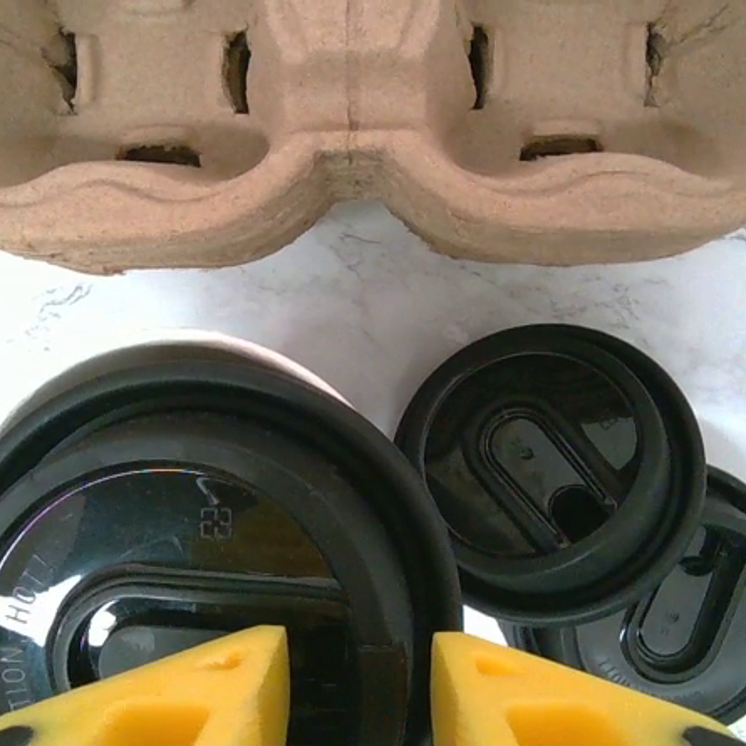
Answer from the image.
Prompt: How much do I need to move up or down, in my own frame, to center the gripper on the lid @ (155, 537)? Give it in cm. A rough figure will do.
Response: up 1

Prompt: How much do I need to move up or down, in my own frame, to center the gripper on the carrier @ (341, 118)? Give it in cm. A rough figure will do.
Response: up 7

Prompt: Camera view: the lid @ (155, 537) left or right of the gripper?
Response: left

